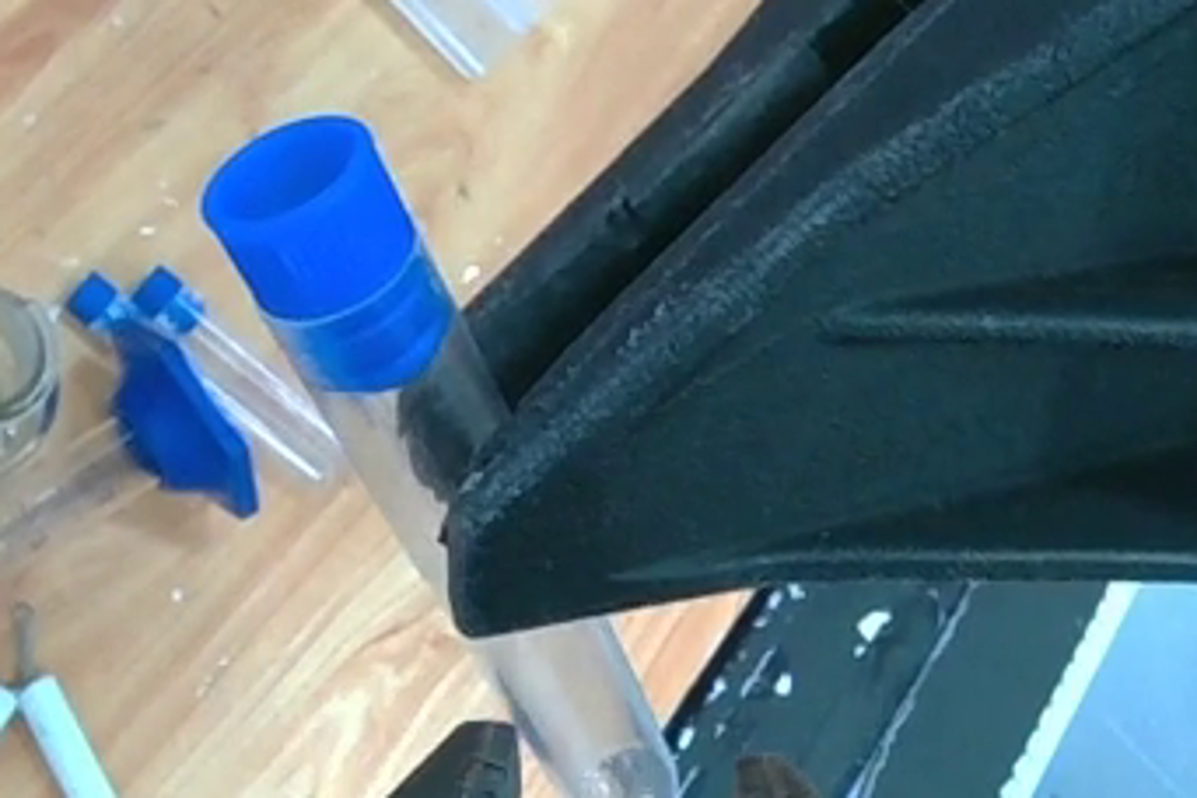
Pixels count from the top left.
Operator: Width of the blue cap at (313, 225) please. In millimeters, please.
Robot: about 12 millimetres
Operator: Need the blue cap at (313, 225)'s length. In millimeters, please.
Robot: about 19 millimetres
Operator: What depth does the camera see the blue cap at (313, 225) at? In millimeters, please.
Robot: about 99 millimetres
